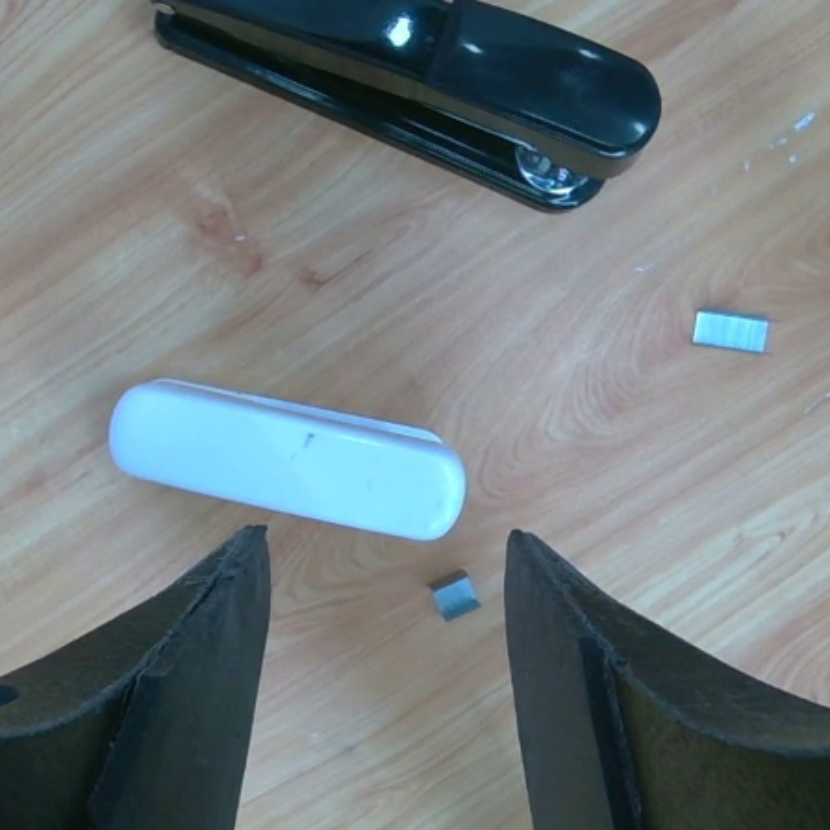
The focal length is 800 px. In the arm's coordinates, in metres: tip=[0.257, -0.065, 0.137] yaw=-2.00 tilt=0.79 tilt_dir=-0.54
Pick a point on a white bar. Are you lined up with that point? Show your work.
White bar: at (293, 458)
Spot straight below the gripper: (353, 483)
Offset right in the image ~ -0.017 m
Offset up in the image ~ 0.006 m
Image right, in the arm's axes = (cos(yaw), sin(yaw)) = (cos(-2.00), sin(-2.00)) = (-0.416, -0.909)
Image up, in the arm's axes = (-sin(yaw), cos(yaw)) = (0.909, -0.416)
Move = offset right * image right + offset up * image up = -0.017 * (-0.416, -0.909) + 0.006 * (0.909, -0.416) = (0.013, 0.013) m
Goal = tip + move = (0.257, -0.065) + (0.013, 0.013) = (0.270, -0.052) m
Distance to move = sqrt(0.013**2 + 0.013**2) = 0.018 m
Lined up (within 0.02 m)? 0.018 < 0.02, so yes
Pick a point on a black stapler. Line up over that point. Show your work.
Black stapler: at (456, 78)
Spot straight below the gripper: (353, 483)
Offset right in the image ~ 0.026 m
Offset up in the image ~ 0.110 m
Image right, in the arm's axes = (cos(yaw), sin(yaw)) = (cos(-2.00), sin(-2.00)) = (-0.416, -0.909)
Image up, in the arm's axes = (-sin(yaw), cos(yaw)) = (0.909, -0.416)
Move = offset right * image right + offset up * image up = 0.026 * (-0.416, -0.909) + 0.110 * (0.909, -0.416) = (0.089, -0.069) m
Goal = tip + move = (0.257, -0.065) + (0.089, -0.069) = (0.346, -0.134) m
Distance to move = sqrt(0.089**2 + (-0.069)**2) = 0.113 m
Lined up before the move (within 0.02 m)? 0.113 >= 0.02, so no
